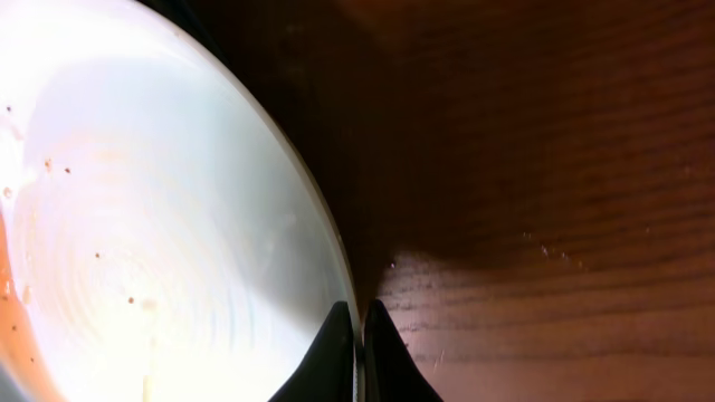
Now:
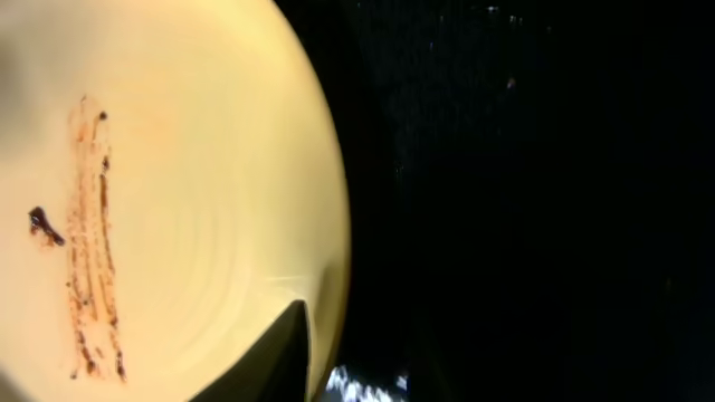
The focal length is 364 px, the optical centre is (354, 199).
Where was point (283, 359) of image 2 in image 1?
on the gripper
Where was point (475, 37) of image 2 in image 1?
out of view
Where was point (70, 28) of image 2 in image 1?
out of view
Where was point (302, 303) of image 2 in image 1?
on the gripper
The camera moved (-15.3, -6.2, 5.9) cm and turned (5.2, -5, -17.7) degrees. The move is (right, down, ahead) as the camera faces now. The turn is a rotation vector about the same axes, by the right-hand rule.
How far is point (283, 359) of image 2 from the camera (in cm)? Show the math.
Same point in image 1: it moves with the camera, so can't triangulate
Depth ≈ 6.6 cm
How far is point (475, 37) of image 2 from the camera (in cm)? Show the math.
Same point in image 1: out of view, so can't triangulate
Depth ≈ 9.3 cm
